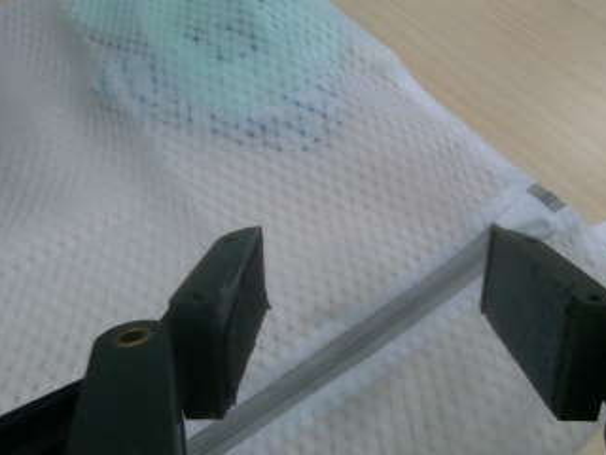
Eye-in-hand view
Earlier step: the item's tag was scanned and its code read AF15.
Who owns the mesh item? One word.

Unknown

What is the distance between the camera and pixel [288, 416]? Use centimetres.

Around 16.1 cm

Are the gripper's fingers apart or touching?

The gripper's fingers are apart.

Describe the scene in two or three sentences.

A white mesh fabric item, with a grey zipper running diagonally across it, lies on a light wood-grain surface. Something pale teal shows at the top of the mesh. Two dark gripper fingers reach in from the lower left and right.

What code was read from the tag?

The code was AF15.

